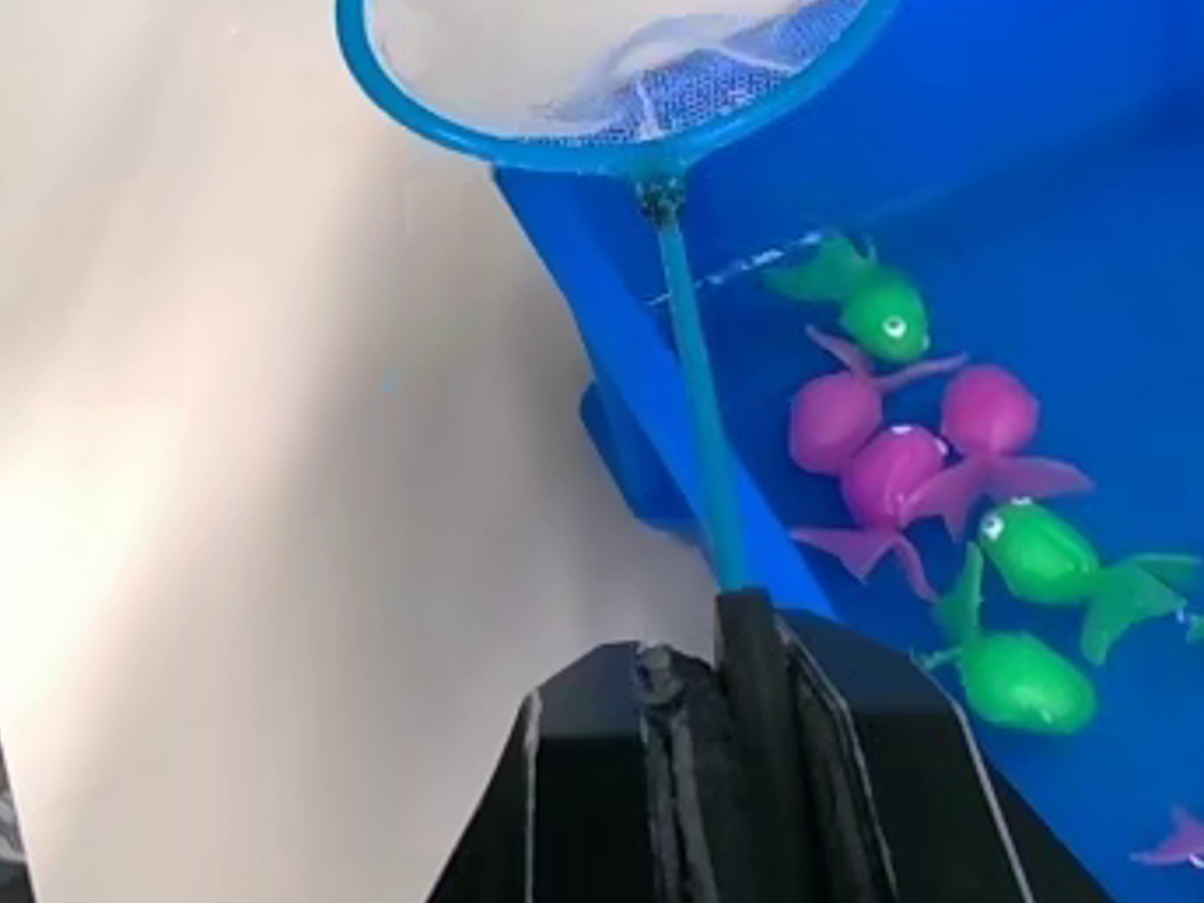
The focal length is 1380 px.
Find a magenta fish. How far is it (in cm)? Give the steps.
Position in the image: (992, 414)
Opposite edges: (954, 380), (998, 498)
Apparent span = √((998 − 954)² + (498 − 380)²) = 126 px
Actual span ≈ 2.5 cm
Distance = focal length × actual span ÷ apparent span = 1380 × 2.5 ÷ 126 = 27.4 cm
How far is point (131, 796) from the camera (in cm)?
29.8
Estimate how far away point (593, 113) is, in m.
0.175
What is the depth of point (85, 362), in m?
0.377
